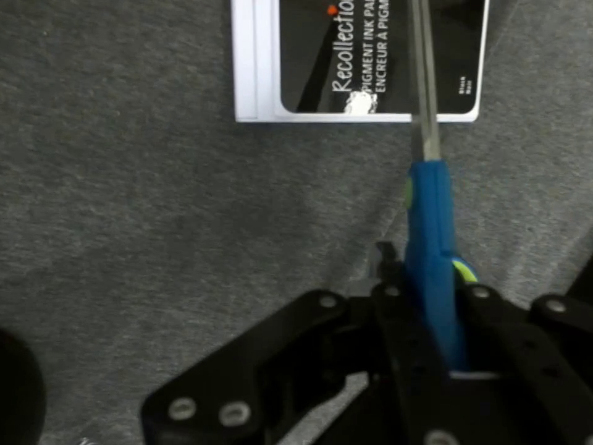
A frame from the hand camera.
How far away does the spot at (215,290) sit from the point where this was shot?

The spot at (215,290) sits 23.2 cm from the camera.

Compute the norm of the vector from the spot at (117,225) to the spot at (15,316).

The distance separating the spot at (117,225) and the spot at (15,316) is roughly 6.0 cm.

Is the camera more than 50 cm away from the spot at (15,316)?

no

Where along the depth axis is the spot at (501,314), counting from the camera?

Looking through the camera, the spot at (501,314) is about 11.3 cm away.

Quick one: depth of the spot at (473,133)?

The spot at (473,133) is at a depth of 24.7 cm.

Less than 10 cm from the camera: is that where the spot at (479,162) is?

no

